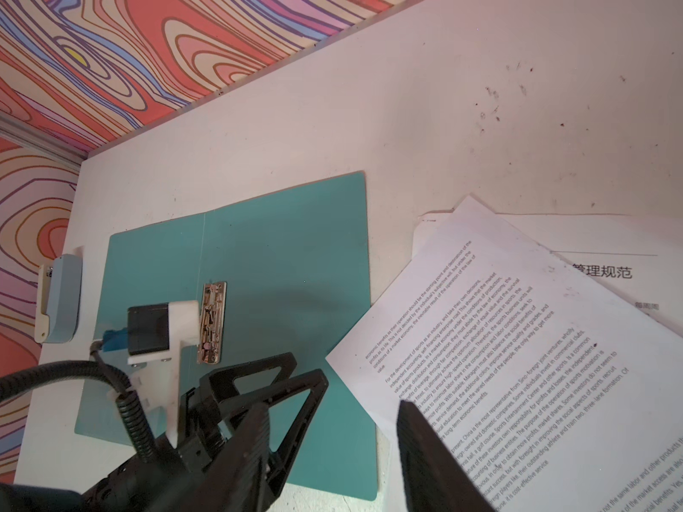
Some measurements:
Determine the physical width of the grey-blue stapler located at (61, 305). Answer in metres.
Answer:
0.072 metres, roughly.
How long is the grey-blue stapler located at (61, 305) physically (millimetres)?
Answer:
Around 147 millimetres, longest side.
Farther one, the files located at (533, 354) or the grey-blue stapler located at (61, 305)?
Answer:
I think the grey-blue stapler.
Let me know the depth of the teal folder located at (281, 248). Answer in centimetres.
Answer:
36.5 centimetres from the camera.
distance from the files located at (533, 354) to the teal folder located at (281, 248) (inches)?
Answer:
The distance is about 10.9 inches.
